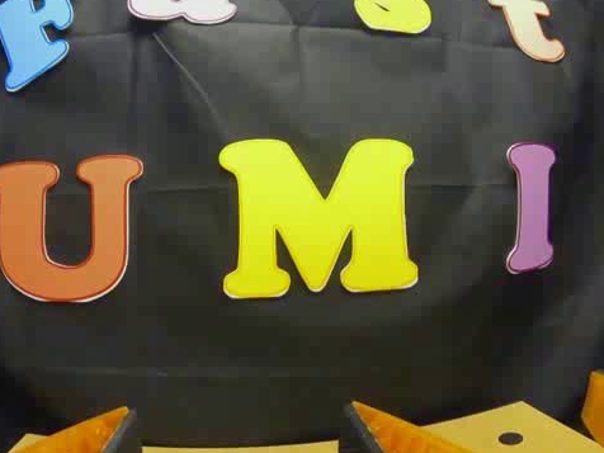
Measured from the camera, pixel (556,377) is 709 millimeters away.
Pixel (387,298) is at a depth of 680 millimeters.
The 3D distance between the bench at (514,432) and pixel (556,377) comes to 197 millimeters.
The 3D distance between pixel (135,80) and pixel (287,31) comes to 309 millimeters.
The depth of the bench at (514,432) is 604 millimeters.
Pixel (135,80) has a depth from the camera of 660 millimeters.
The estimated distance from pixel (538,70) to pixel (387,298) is 693 millimeters.
